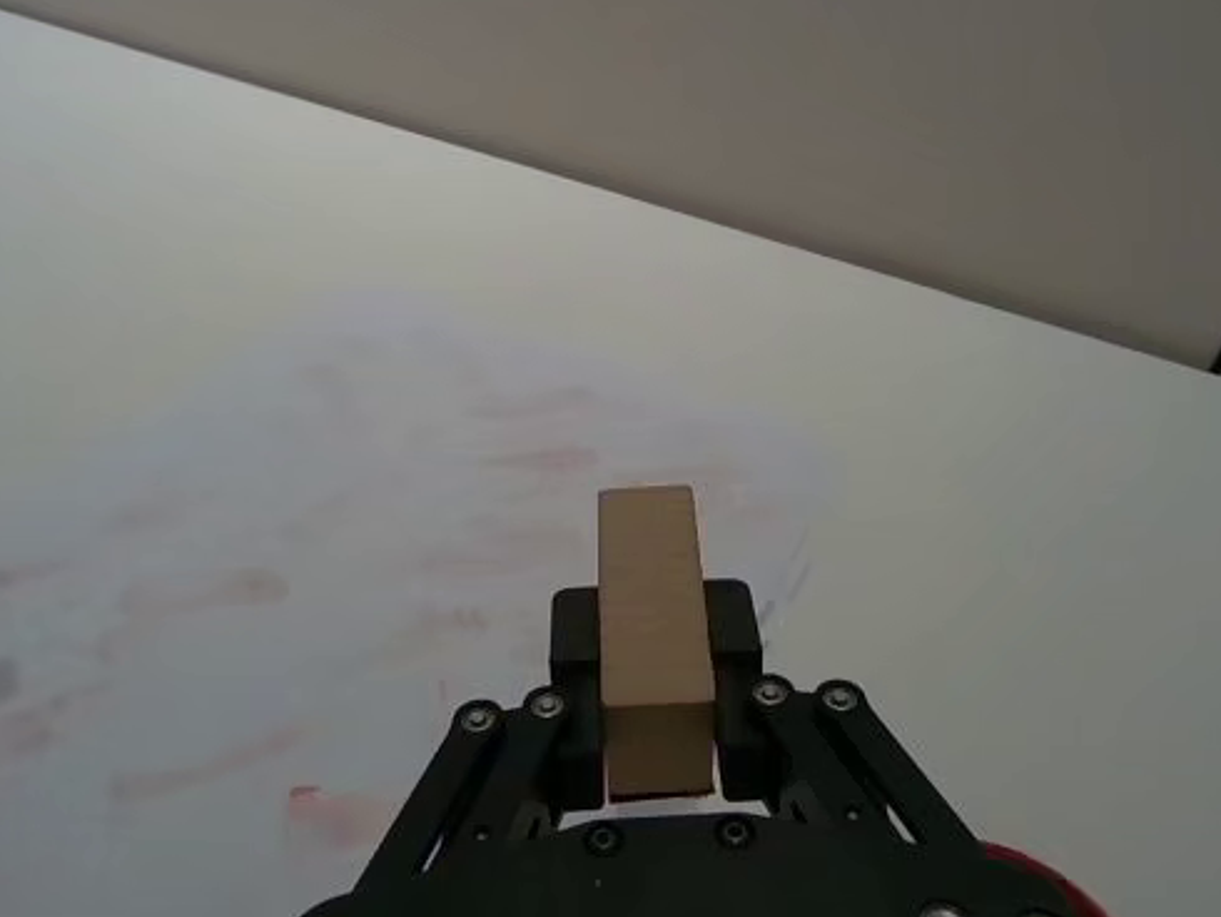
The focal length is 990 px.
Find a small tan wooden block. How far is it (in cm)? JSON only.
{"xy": [659, 686], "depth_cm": 15.6}
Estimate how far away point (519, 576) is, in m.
0.28
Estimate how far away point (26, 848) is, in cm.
20.5
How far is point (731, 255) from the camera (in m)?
0.43
